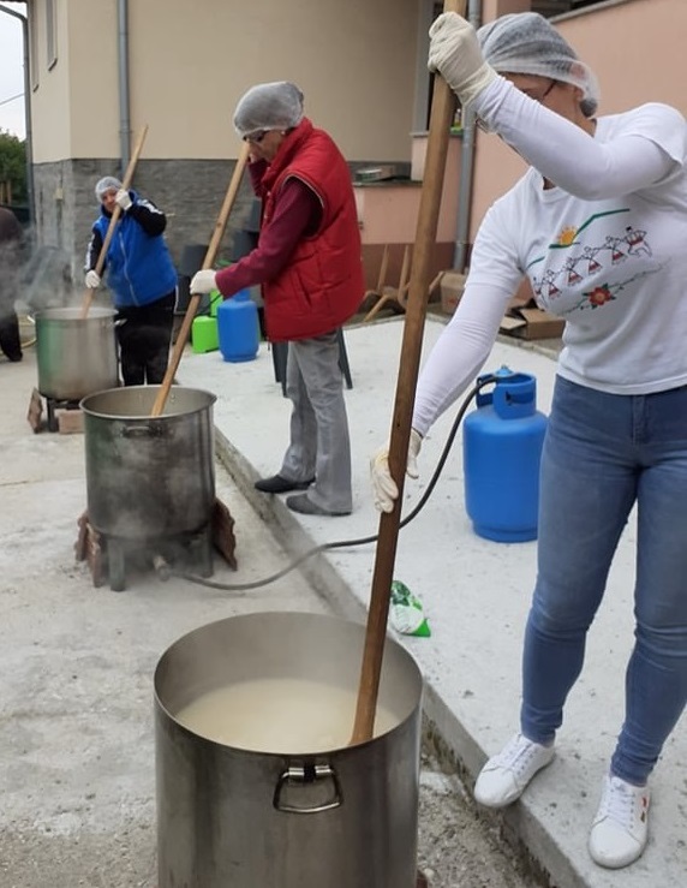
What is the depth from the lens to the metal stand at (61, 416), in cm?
605.1
